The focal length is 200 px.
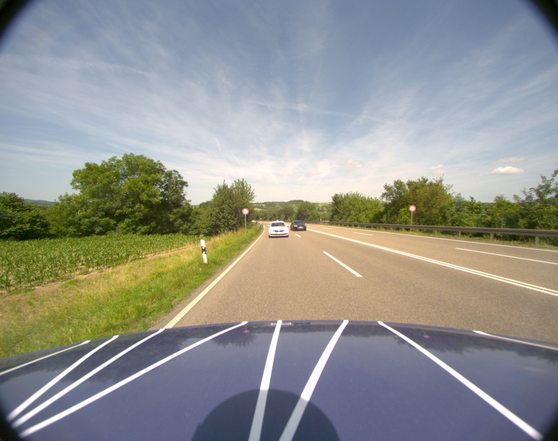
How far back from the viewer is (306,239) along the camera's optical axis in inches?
634

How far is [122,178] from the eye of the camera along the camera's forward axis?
1120 inches

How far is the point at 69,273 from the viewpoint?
9.08 meters

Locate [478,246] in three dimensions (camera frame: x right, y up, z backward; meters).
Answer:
(10.79, -1.30, -10.66)

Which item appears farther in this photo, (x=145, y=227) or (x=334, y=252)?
(x=145, y=227)

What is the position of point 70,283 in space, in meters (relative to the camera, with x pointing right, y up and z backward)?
(-8.12, -2.37, -7.58)

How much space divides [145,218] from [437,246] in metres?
31.3

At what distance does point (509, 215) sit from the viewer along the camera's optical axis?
13772 mm

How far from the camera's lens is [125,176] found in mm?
27528

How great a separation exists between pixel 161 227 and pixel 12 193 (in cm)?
1337

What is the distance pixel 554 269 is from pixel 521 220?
9.10 m

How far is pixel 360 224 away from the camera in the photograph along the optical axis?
2838 centimetres

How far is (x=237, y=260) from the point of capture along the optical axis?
27.9 feet

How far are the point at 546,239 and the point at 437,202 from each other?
12874 mm

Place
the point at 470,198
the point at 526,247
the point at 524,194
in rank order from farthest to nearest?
the point at 470,198 → the point at 524,194 → the point at 526,247

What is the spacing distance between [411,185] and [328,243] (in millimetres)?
17992

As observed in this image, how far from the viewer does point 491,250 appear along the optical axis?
365 inches

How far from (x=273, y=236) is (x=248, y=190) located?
2059cm

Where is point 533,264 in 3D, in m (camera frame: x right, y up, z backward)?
(8.62, -1.40, -6.66)

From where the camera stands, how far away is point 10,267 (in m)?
8.21

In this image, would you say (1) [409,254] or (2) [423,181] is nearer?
(1) [409,254]

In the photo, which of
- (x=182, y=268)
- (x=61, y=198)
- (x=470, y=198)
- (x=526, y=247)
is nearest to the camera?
(x=182, y=268)

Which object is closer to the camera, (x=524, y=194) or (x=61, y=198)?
(x=524, y=194)
